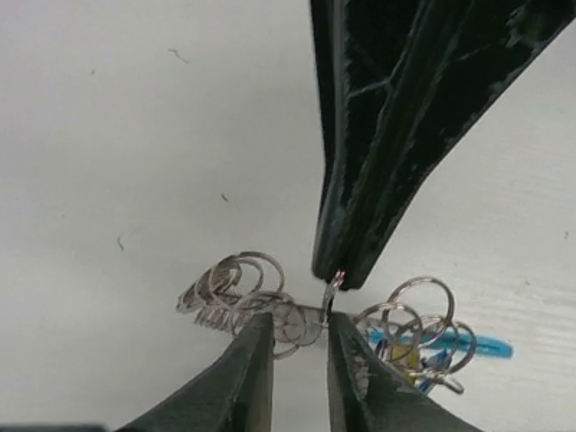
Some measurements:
For pixel <198, 138> and pixel <441, 39>, which is farther from the camera?
Answer: Pixel <198, 138>.
Estimate the camera's range to pixel <431, 137>. Give it in cm. Write numbers in words.
Answer: Eleven centimetres.
Which one is deeper in the image, pixel <428, 405> or pixel <556, 382>?
Answer: Pixel <556, 382>.
Please identify which of pixel <107, 414> and pixel <434, 94> is nearest the camera.
Answer: Pixel <434, 94>.
Estimate the real-world distance between pixel <198, 138> and pixel <428, 405>. Give it in cm. Write numbers in words.
Answer: Thirty centimetres.
For the log: distance between pixel <556, 382> and pixel <441, 39>, in cm? Write numbers in words.
Answer: Twenty-six centimetres.
So how far is pixel <431, 137> from pixel <107, 414>, in cm? Write numbers in words.
Answer: Twenty-six centimetres.
